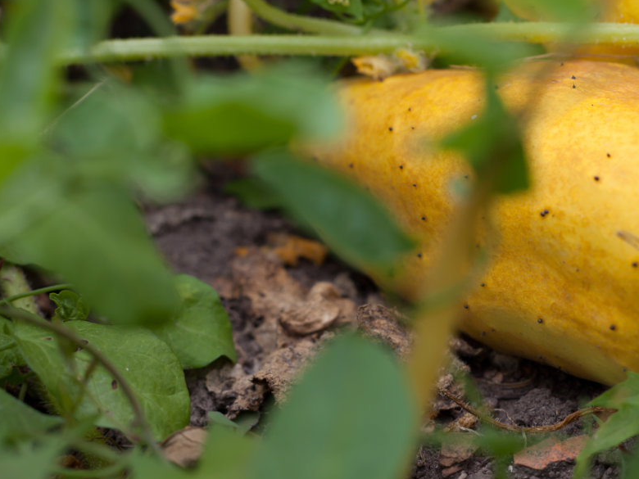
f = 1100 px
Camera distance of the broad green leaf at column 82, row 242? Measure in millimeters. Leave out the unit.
399
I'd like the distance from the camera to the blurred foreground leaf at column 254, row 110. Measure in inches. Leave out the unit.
14.6
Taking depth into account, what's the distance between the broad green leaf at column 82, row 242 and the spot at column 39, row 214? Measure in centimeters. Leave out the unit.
1.9
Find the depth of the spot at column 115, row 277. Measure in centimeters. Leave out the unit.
40.4
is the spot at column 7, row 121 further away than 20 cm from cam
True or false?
true
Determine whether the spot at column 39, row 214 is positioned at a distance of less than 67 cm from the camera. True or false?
true
